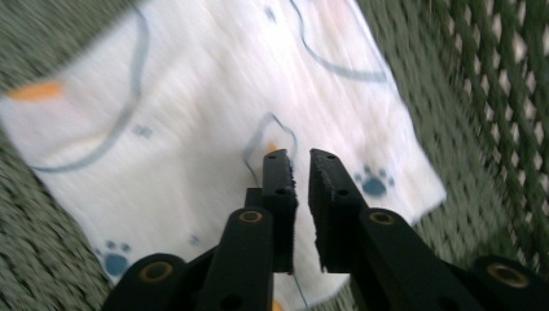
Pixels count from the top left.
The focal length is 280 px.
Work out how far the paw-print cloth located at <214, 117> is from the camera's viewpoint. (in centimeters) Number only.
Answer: 12.6
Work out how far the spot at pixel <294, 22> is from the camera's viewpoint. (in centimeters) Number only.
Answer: 12.1
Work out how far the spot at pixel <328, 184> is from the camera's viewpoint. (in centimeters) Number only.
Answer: 8.1
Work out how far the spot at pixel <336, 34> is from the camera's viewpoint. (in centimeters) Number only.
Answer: 12.7
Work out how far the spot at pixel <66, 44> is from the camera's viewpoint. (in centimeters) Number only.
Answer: 11.9
